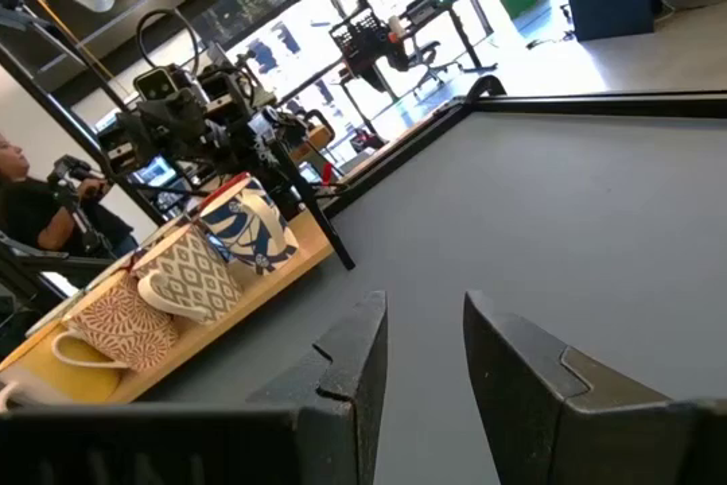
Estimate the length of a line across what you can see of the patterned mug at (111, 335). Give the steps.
Actual size ≈ 10.8 cm
Edges: (78, 301), (145, 370)
Size in pixels = √((145 - 78)² + (370 - 301)²) = 96 px
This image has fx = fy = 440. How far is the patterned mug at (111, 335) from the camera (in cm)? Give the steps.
Distance from the camera = focal length · actual size / size in pixels = 440 · 10.8 / 96 = 49.5 cm
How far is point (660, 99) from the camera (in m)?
0.40
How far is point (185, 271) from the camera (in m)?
0.48
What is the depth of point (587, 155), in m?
0.41
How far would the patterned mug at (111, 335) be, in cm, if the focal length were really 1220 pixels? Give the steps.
Distance from the camera = focal length · actual size / size in pixels = 1220 · 10.8 / 96 = 137.2 cm
